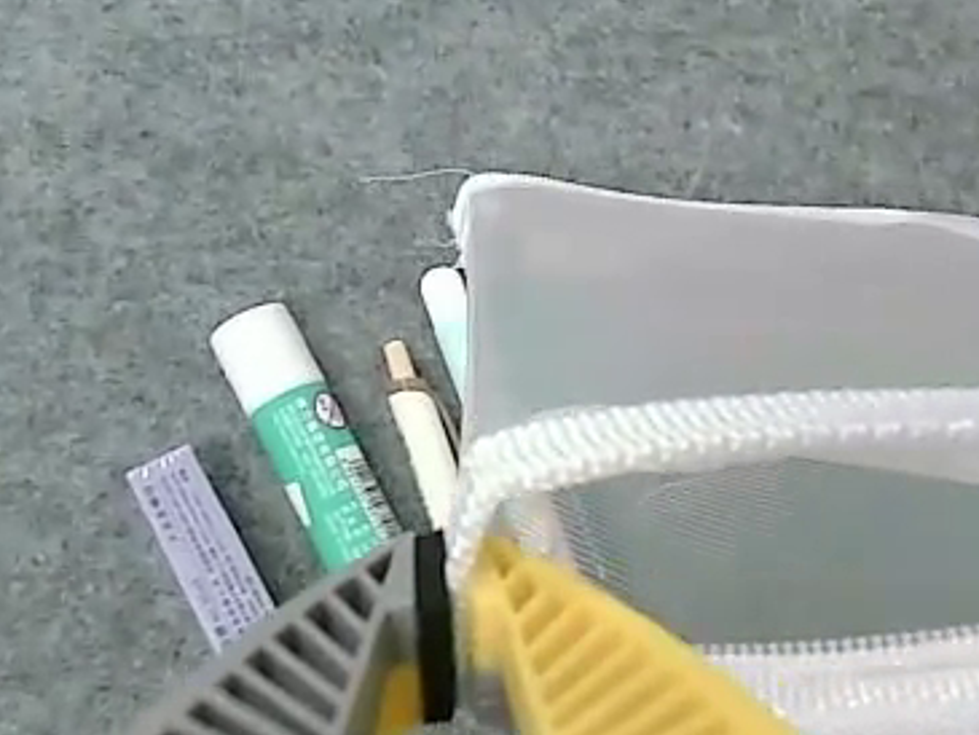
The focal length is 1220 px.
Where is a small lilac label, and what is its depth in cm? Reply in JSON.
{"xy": [202, 548], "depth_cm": 26.5}
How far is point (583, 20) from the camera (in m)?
0.341
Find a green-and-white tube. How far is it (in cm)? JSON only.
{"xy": [320, 446], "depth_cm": 27.4}
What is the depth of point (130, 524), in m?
0.277
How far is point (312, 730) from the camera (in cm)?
9.6
